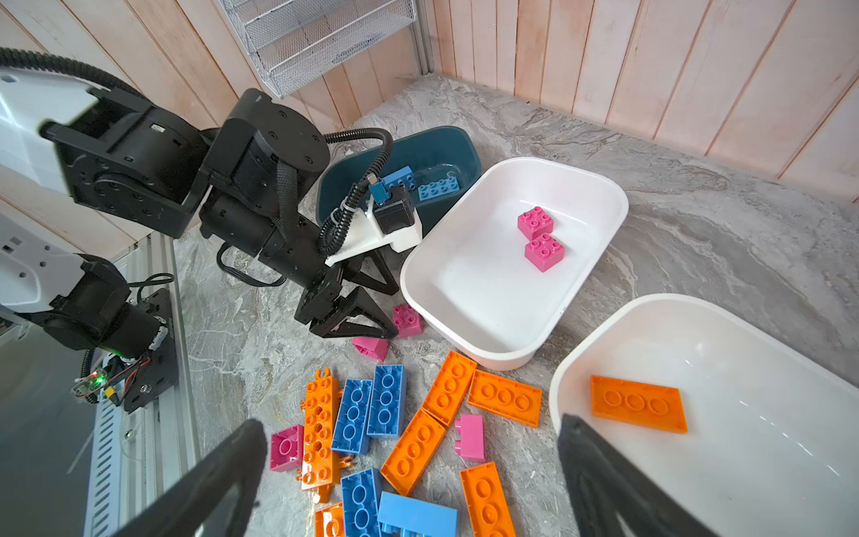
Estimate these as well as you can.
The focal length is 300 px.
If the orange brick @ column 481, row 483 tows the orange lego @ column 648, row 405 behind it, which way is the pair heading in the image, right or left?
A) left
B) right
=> A)
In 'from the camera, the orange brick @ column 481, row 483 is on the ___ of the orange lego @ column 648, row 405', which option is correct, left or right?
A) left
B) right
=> A)
